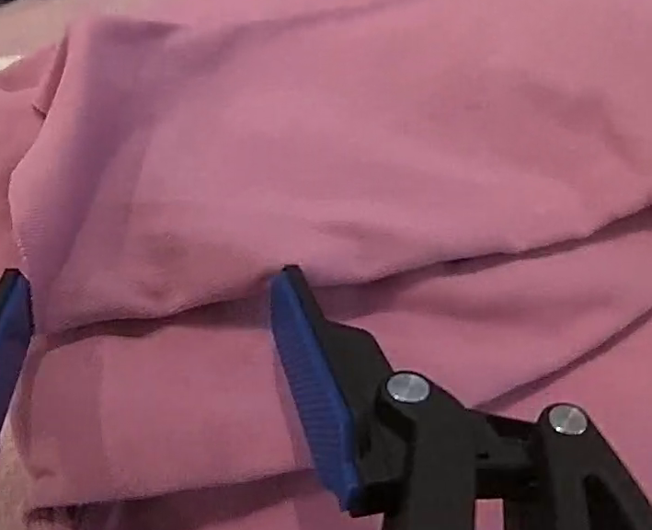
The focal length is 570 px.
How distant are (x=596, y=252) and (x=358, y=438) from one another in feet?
0.350

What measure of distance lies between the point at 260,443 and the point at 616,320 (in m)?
0.102

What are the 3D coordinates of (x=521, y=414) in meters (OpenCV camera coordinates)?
(0.051, 0.039, 0.136)

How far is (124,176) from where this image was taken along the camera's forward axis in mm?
135

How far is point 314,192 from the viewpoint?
0.141 meters

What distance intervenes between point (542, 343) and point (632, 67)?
116 millimetres

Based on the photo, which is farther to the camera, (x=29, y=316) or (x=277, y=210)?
(x=277, y=210)

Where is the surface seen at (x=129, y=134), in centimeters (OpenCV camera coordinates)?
(-5.2, -3.4, 14.0)

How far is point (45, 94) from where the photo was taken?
0.147 m

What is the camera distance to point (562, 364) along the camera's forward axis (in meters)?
0.140

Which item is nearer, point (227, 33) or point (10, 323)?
point (10, 323)

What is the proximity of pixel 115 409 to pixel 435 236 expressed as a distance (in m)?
0.085

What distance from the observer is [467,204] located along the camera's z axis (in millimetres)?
148

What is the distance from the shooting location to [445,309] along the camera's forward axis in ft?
0.464

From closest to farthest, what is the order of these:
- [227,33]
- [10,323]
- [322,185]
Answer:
[10,323] < [322,185] < [227,33]

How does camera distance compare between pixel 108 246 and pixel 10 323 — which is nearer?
pixel 10 323

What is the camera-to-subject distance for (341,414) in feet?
0.275

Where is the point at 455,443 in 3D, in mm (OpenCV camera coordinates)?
(20, 26, 78)

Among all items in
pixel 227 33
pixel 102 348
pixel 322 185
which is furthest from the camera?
pixel 227 33

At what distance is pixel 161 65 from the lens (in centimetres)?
15.1

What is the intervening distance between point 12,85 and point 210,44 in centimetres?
7.2

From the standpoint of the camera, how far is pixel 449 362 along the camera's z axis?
5.34 inches

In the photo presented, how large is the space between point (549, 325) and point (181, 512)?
0.100m
